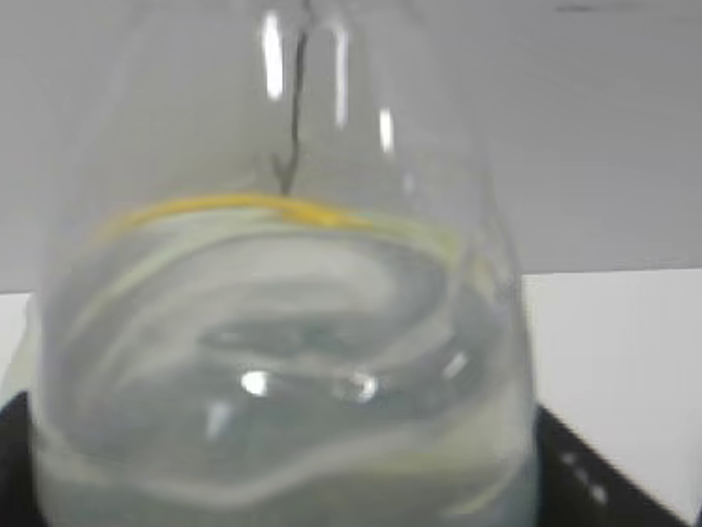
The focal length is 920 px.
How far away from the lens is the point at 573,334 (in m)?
0.510

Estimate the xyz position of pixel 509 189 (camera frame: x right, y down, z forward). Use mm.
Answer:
(83, -40, 502)

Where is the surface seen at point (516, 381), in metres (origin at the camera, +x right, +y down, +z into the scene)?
(0.080, 0.057, 0.471)

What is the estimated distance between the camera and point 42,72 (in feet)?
1.332

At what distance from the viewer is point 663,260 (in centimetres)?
55.7

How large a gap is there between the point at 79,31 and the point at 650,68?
275 mm

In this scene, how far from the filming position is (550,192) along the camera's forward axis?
50.9 cm

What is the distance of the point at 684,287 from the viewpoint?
21.69 inches

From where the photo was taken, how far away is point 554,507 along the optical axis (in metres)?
0.096

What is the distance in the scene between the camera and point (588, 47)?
45.1 cm

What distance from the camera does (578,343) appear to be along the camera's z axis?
1.653ft

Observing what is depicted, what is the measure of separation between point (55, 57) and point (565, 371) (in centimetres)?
29.3

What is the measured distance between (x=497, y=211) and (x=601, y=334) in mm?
84

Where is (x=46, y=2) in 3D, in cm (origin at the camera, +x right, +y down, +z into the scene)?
(-13.1, -11.3, 38.4)

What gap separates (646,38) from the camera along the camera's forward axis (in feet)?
1.494
